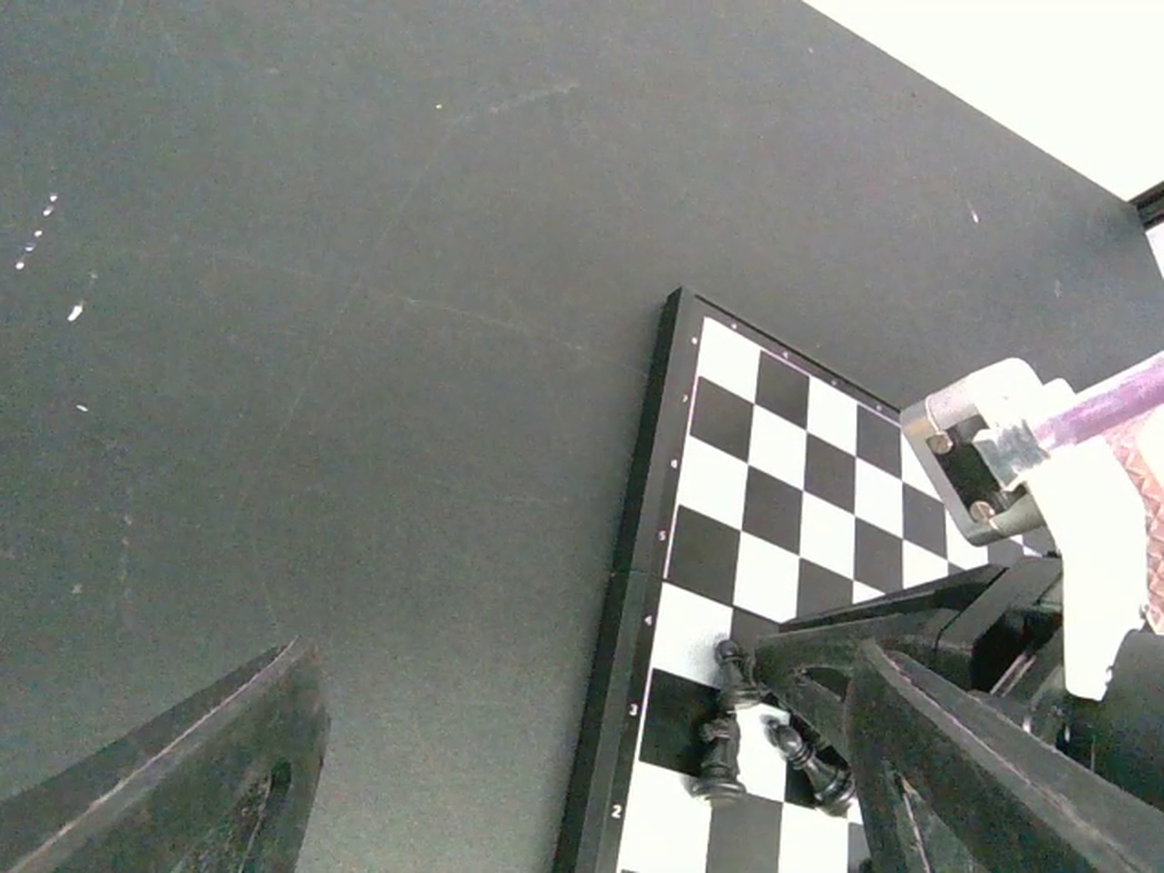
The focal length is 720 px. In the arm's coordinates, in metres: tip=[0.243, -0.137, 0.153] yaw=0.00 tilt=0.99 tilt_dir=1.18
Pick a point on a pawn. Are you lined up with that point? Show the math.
Pawn: pixel (737, 682)
Going straight down, the gripper lands at: (344, 732)
Error right in the image ≈ 0.131 m
Error up in the image ≈ 0.021 m
Image right, in the arm's axes = (cos(yaw), sin(yaw)) = (cos(0.00), sin(0.00)) = (1.000, 0.000)
Image up, in the arm's axes = (-sin(yaw), cos(yaw)) = (0.000, 1.000)
Move = error right * image right + error up * image up = 0.131 * (1.000, 0.000) + 0.021 * (0.000, 1.000) = (0.131, 0.021) m
New position = tip + move = (0.243, -0.137) + (0.131, 0.021) = (0.374, -0.116) m
Length of the move = sqrt(0.131^2 + 0.021^2) = 0.133 m
Lined up (within 0.02 m)? 0.133 >= 0.02, so no
